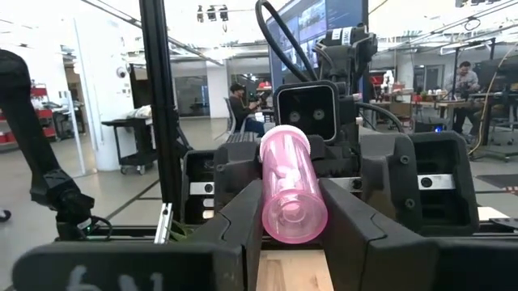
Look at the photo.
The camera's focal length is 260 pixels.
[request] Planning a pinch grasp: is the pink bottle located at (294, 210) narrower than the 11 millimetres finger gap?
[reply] nope
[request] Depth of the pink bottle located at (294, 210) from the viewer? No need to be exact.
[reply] approximately 9 centimetres
